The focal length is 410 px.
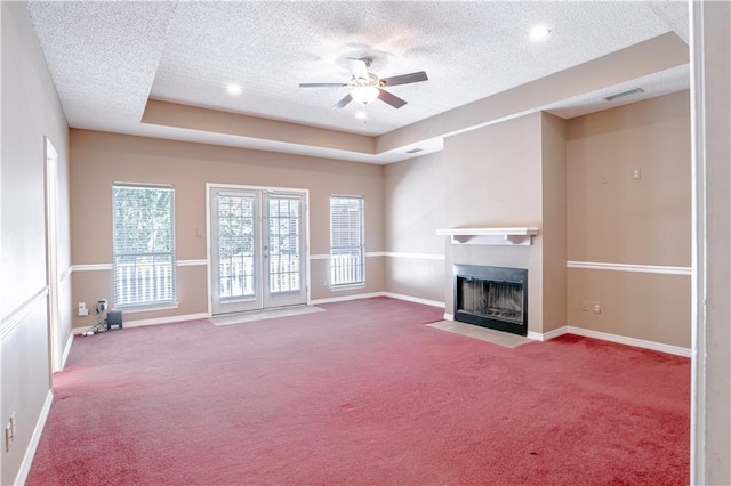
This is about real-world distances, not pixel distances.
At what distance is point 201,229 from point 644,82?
5972mm

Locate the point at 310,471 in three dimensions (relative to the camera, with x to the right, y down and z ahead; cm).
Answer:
(-31, 129, 230)

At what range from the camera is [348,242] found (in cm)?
800

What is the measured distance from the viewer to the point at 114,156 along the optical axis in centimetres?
569

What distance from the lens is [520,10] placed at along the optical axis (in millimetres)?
3242

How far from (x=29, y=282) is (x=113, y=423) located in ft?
3.73

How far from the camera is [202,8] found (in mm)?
3125

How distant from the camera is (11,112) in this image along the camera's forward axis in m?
2.25

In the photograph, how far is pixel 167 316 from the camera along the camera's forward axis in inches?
239

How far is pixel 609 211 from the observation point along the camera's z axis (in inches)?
191

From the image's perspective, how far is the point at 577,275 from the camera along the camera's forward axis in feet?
16.9

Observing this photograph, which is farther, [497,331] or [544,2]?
[497,331]

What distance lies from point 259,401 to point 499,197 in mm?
3839

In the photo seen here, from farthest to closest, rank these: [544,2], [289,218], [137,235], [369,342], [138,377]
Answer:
[289,218], [137,235], [369,342], [138,377], [544,2]

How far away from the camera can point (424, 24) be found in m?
3.46

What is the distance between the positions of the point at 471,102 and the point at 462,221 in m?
1.64

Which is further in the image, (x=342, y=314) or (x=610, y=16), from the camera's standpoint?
(x=342, y=314)

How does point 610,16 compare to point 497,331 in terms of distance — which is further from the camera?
point 497,331

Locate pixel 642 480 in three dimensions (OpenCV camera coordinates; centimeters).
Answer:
(149, 128, 219)

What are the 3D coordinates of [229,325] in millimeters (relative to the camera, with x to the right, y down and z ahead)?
(-1964, 1191, 5859)

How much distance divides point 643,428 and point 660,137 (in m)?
3.21

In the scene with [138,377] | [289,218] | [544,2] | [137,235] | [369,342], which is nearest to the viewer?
[544,2]

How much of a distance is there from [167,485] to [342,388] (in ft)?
5.09
